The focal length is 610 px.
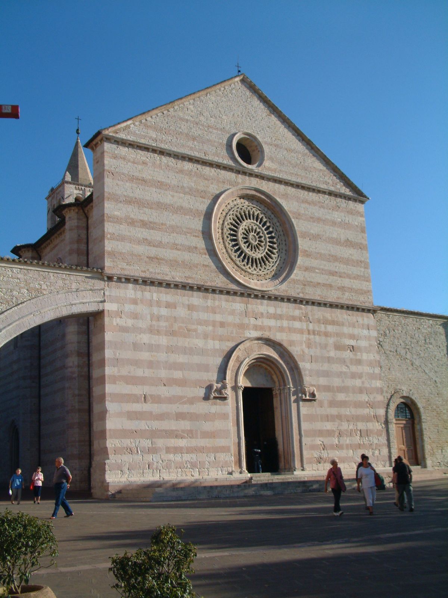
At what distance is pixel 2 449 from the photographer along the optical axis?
86.9 ft

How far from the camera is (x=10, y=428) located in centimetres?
2562

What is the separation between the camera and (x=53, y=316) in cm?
1798

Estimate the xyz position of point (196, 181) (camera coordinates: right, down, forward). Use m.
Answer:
(-1.01, -4.27, 22.28)

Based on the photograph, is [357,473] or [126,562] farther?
[357,473]

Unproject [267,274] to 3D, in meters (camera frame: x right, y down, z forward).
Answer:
(1.67, -0.92, 23.56)

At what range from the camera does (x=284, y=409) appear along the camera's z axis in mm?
22469

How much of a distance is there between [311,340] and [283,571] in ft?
53.0

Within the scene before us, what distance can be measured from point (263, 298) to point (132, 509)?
32.6 feet

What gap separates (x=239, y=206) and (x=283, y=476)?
1003cm

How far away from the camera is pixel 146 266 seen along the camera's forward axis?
20.2 meters

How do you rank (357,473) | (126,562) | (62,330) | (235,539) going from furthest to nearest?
(62,330) → (357,473) → (235,539) → (126,562)

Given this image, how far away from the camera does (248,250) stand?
23328 millimetres

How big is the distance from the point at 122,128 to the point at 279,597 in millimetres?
17301

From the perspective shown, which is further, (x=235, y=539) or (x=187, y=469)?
(x=187, y=469)

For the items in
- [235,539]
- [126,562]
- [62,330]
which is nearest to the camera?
[126,562]

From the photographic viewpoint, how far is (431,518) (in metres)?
12.8

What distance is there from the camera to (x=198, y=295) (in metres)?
21.2

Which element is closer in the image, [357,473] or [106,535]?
[106,535]

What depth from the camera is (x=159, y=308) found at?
20.2m

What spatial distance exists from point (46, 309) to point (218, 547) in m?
10.4

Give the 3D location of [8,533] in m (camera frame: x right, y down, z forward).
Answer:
(-2.10, 2.28, 5.99)

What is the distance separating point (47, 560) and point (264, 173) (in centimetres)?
1822
